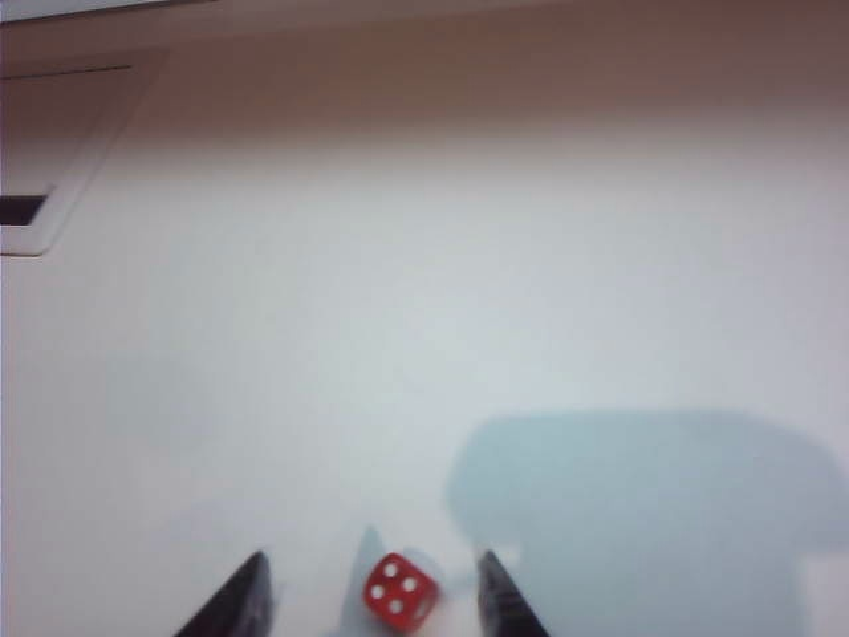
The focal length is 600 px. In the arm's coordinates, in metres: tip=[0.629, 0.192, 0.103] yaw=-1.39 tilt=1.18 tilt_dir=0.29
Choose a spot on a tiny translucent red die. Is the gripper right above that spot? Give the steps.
Tiny translucent red die: pixel (398, 592)
Spot straight below the gripper: (435, 599)
Offset right in the picture ≈ -0.008 m
Offset up in the picture ≈ 0.000 m
Picture right, in the arm's axes = (cos(yaw), sin(yaw)) = (cos(-1.39), sin(-1.39)) = (0.180, -0.984)
Picture up, in the arm's axes = (-sin(yaw), cos(yaw)) = (0.984, 0.180)
Move = offset right * picture right + offset up * picture up = -0.008 * (0.180, -0.984) + 0.000 * (0.984, 0.180) = (-0.001, 0.008) m
Target = tip + move = (0.629, 0.192) + (-0.001, 0.008) = (0.628, 0.200) m
Distance to move = sqrt((-0.001)^2 + 0.008^2) = 0.008 m
Lined up (within 0.02 m)? 0.008 < 0.02, so yes
